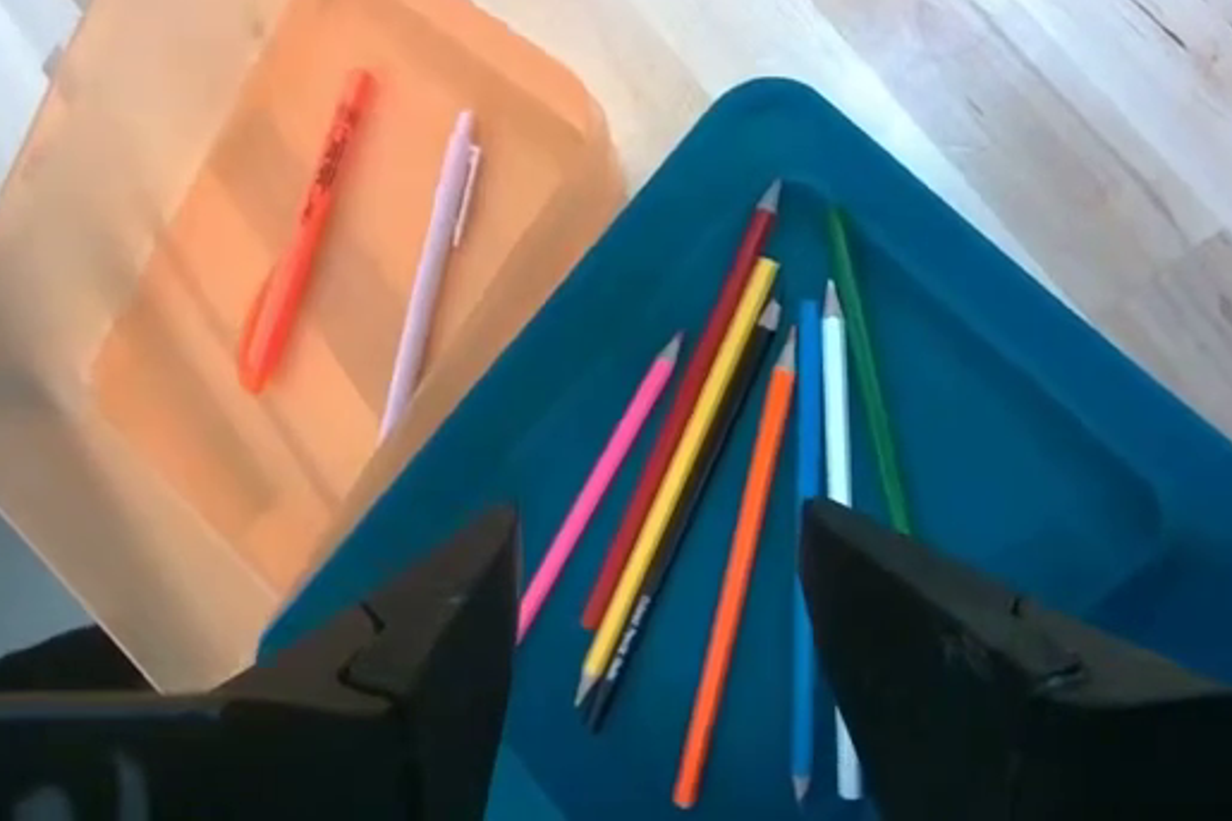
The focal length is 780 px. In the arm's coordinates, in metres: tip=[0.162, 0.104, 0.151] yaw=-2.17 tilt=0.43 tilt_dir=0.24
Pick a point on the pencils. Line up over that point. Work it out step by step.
Pencils: pixel (754, 496)
Going straight down, the gripper lands at: (769, 417)
Gap right in the image ≈ -0.004 m
Gap up in the image ≈ -0.027 m
Image right, in the arm's axes = (cos(yaw), sin(yaw)) = (cos(-2.17), sin(-2.17)) = (-0.564, -0.826)
Image up, in the arm's axes = (-sin(yaw), cos(yaw)) = (0.826, -0.564)
Move = gap right × image right + gap up × image up = -0.004 × (-0.564, -0.826) + (-0.027) × (0.826, -0.564) = (-0.020, 0.019) m
Target = tip + move = (0.162, 0.104) + (-0.020, 0.019) = (0.142, 0.123) m
Distance to move = √((-0.020)² + 0.019²) = 0.028 m
Lined up before the move (within 0.02 m)? 0.028 ≥ 0.02, so no
